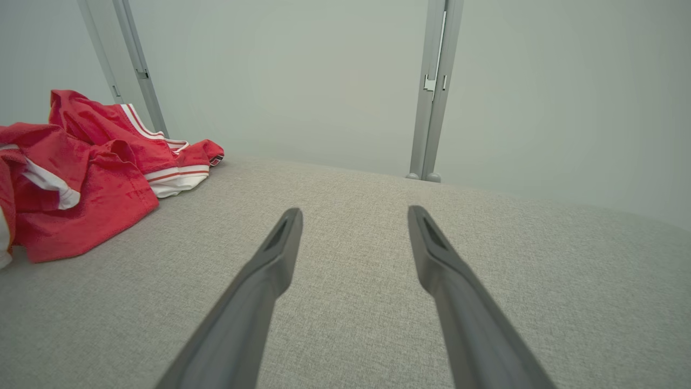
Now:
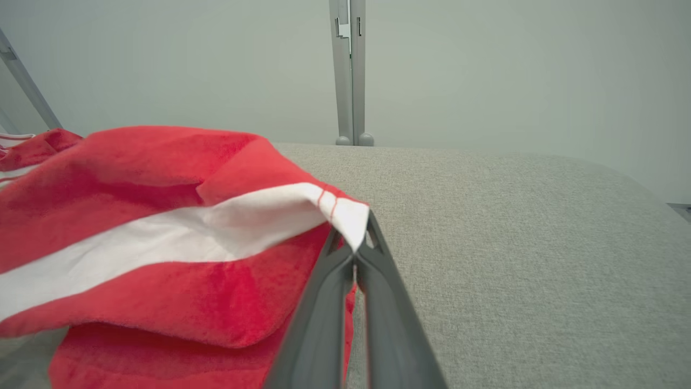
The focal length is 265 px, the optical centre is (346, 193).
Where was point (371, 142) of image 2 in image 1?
[438, 181]
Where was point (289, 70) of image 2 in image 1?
[375, 112]
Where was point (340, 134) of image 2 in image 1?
[411, 170]
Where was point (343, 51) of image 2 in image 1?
[426, 100]
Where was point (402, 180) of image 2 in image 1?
[495, 216]
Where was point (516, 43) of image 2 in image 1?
[590, 107]
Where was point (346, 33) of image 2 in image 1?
[431, 87]
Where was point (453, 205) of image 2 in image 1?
[544, 241]
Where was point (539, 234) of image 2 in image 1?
[623, 275]
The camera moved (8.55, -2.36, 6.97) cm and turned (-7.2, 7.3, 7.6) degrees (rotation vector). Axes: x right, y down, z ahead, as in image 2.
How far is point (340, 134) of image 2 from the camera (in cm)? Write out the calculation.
In image 1: (411, 170)
Lens distortion: small
Corrected for the turn = (411, 170) rotated by (7.2, -7.3, -7.6) degrees = (371, 131)
Disparity in x = 371 - 340 = 31 px
Pixels from centre = 371 - 346 = 25 px
Depth = (focal length * move right - pixels from centre * move ahead) / disparity = (265 * 8.55 - 25 * 6.97) / 31 = (2265.75 - 174.25) / 31 = 2091.5 / 31 = 67.5 cm
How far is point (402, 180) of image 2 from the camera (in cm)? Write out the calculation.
In image 1: (495, 216)
Lens distortion: small
Corrected for the turn = (495, 216) rotated by (7.2, -7.3, -7.6) degrees = (453, 166)
Disparity in x = 453 - 402 = 51 px
Pixels from centre = 453 - 346 = 107 px
Depth = (focal length * move right - pixels from centre * move ahead) / disparity = (265 * 8.55 - 107 * 6.97) / 51 = (2265.75 - 745.79) / 51 = 1519.96 / 51 = 29.8 cm
